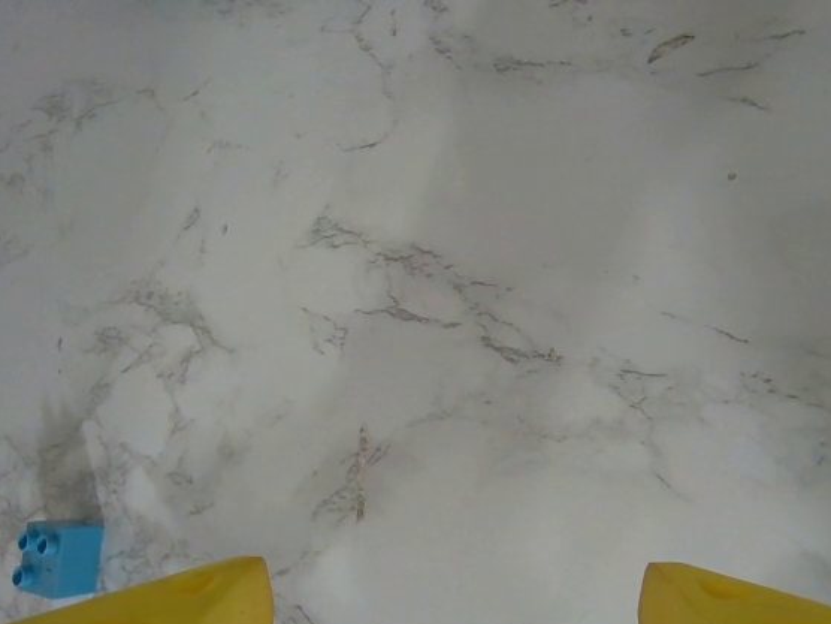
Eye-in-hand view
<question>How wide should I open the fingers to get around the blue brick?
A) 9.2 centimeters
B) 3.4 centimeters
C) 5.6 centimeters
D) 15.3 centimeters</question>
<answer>B</answer>
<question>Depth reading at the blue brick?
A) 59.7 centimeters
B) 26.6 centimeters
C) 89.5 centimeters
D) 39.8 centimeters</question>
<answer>B</answer>
